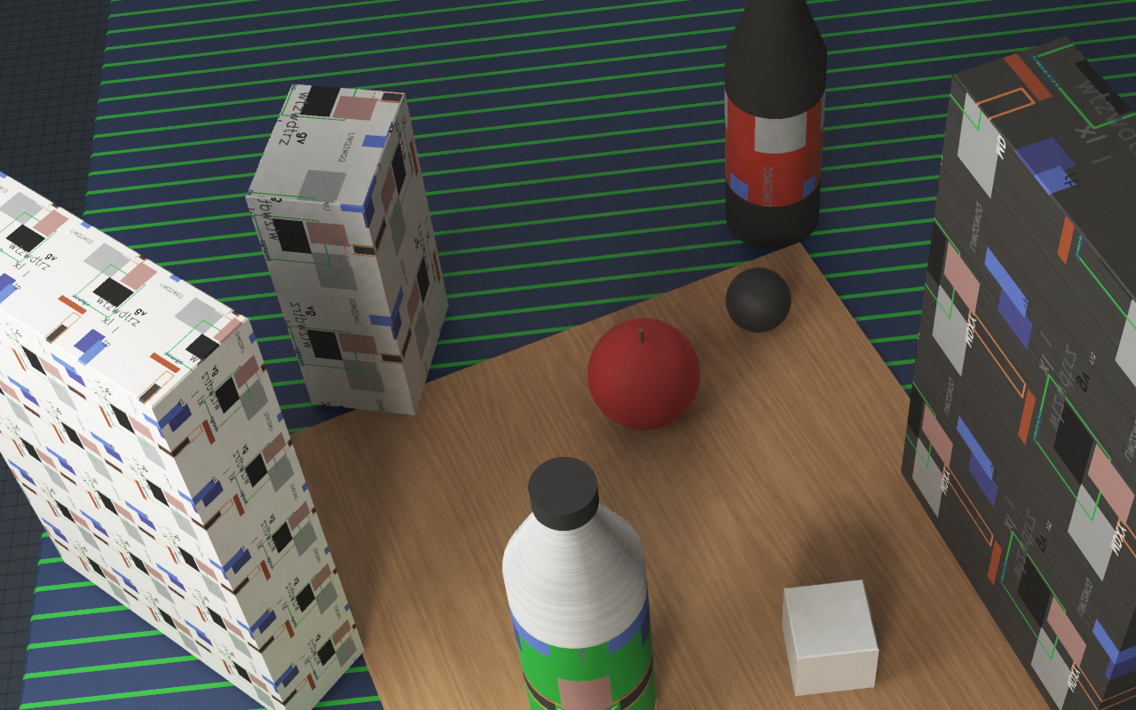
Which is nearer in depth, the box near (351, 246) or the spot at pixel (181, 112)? The box near (351, 246)
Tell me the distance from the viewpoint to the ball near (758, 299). 40.5in
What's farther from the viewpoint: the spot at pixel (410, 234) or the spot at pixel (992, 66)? The spot at pixel (410, 234)
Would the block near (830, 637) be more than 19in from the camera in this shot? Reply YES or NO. YES
